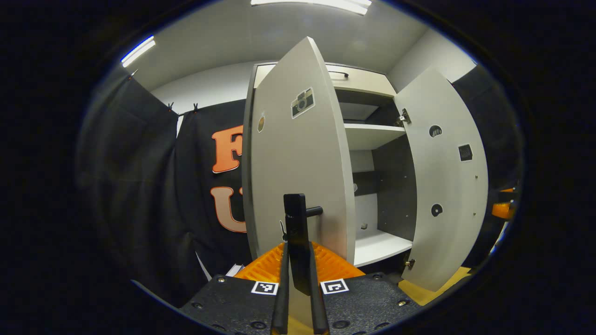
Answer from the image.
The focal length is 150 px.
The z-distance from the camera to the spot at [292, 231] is 124 mm.
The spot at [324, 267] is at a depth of 87 mm.
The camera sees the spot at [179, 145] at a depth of 729 mm.
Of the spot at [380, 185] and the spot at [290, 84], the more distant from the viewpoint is the spot at [380, 185].
